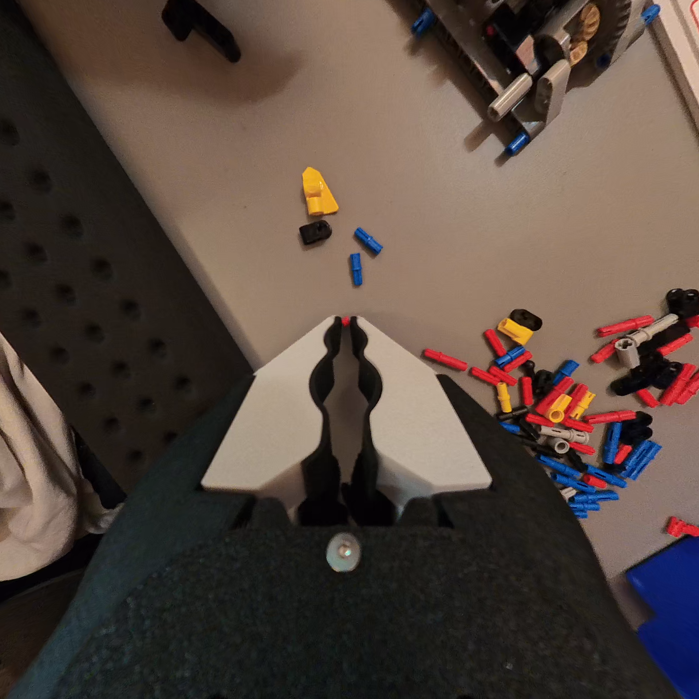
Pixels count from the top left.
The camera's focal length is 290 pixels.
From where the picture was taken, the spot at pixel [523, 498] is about 0.06 metres away.
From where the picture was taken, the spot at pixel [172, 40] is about 0.14 metres away.
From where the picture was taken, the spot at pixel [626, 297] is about 0.15 metres away.
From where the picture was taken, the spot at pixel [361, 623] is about 0.04 metres away.
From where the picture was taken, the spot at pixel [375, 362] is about 0.10 metres away.
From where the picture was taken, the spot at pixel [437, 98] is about 0.14 metres away.
